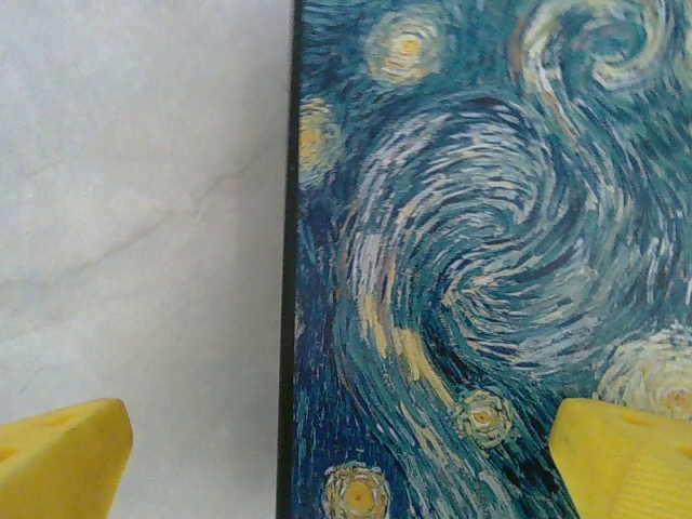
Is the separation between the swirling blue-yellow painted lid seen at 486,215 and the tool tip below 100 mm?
Yep.
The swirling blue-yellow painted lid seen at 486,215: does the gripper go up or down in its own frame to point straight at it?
Up.
